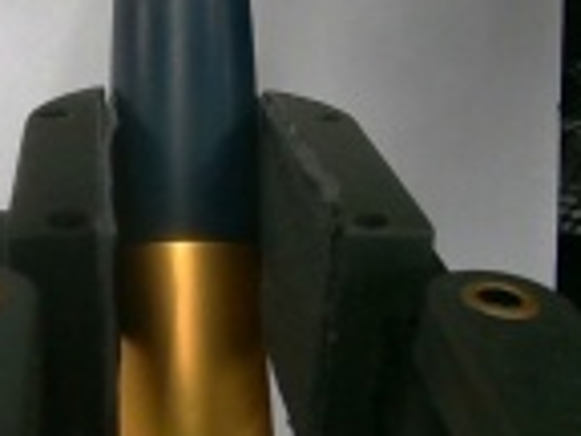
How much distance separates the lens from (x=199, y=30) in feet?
0.366

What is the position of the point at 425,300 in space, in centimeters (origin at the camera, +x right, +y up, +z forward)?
(1.2, -0.8, 8.2)

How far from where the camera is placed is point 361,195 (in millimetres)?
92

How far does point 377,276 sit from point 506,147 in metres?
0.161

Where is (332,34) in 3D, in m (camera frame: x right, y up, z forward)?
(0.010, 0.049, 0.240)

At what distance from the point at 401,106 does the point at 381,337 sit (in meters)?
0.154

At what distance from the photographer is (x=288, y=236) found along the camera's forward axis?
0.324 ft

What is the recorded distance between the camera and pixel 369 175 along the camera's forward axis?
0.318 feet

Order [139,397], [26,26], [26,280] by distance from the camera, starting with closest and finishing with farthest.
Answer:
[26,280], [139,397], [26,26]

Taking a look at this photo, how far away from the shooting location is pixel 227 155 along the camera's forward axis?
0.111 metres

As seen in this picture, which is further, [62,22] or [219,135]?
[62,22]

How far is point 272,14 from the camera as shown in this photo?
9.38 inches

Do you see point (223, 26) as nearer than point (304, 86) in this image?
Yes

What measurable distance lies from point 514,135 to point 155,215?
6.10 inches

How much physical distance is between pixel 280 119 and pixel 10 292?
0.046m

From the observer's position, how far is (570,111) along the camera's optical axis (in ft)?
0.974

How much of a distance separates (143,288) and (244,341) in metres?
0.013

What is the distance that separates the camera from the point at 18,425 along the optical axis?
0.061 m

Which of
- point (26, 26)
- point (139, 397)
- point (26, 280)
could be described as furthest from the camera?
point (26, 26)

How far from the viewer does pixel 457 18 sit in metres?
0.253

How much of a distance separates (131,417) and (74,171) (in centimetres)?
2.9

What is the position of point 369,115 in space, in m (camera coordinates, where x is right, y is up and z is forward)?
(0.019, 0.026, 0.232)
